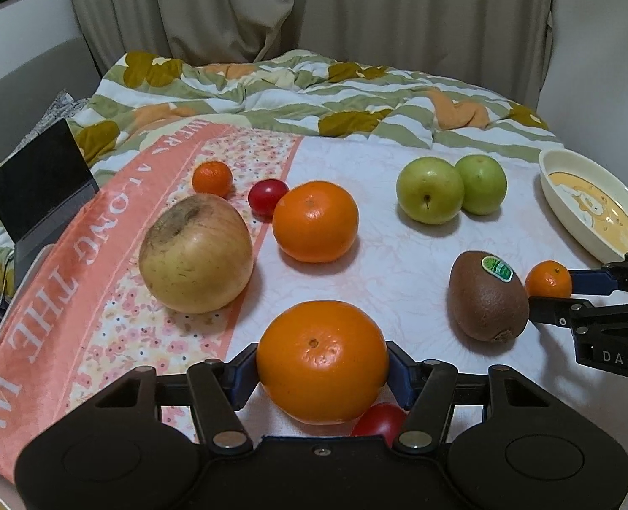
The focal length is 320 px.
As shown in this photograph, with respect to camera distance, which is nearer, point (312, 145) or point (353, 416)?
point (353, 416)

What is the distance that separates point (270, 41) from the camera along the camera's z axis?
1089 mm

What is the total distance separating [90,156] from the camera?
72.8cm

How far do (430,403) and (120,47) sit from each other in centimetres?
176.8

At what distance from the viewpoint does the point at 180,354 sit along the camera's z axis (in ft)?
0.578

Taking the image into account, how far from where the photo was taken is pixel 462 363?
0.167m

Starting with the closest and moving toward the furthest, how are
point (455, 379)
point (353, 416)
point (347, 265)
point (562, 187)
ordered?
point (455, 379) → point (353, 416) → point (347, 265) → point (562, 187)

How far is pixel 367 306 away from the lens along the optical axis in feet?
0.646

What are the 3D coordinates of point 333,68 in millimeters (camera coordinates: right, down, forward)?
(65, -689, 1015)

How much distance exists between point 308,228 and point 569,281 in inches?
7.43

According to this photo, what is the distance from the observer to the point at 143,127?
74.1cm

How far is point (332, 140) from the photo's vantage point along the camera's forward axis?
13.19 inches

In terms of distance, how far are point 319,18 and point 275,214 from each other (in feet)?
4.307

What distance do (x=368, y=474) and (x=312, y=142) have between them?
1.073 feet

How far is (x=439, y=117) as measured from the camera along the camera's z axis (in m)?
0.749

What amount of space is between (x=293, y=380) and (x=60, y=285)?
21.5 cm

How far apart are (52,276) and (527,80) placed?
5.406ft

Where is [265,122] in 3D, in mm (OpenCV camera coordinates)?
(-120, -327, 720)

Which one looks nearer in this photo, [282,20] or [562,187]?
[562,187]

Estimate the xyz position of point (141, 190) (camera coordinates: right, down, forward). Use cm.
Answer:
(-17.4, -6.7, 28.0)

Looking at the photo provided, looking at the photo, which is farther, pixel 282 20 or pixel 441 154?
pixel 282 20

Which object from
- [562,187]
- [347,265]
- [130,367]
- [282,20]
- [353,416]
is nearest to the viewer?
[353,416]

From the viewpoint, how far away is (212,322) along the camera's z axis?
0.192 meters
